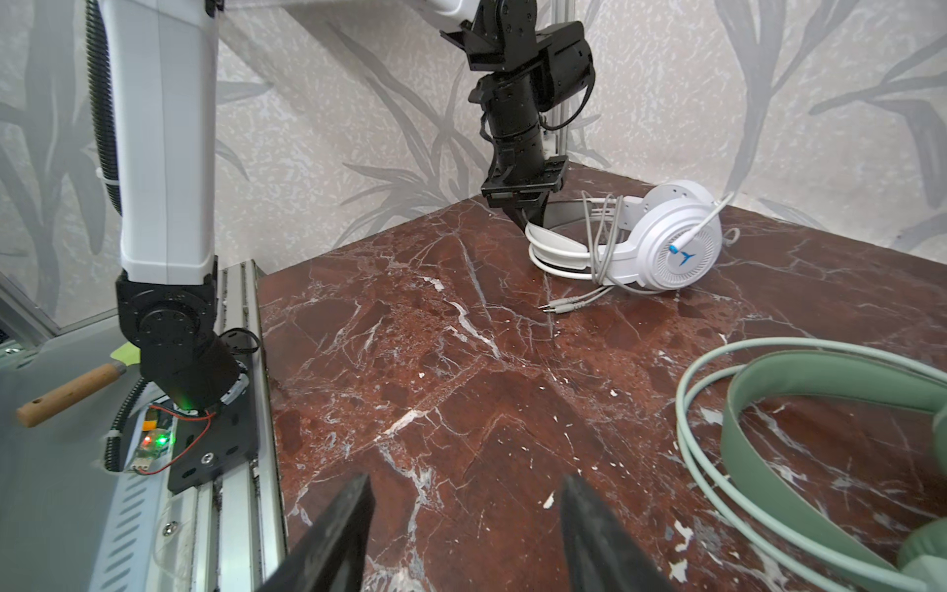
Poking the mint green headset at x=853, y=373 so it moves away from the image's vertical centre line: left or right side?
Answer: Left.
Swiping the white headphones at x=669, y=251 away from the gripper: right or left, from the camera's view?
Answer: Right.
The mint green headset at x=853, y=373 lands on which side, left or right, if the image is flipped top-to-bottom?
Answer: Right.
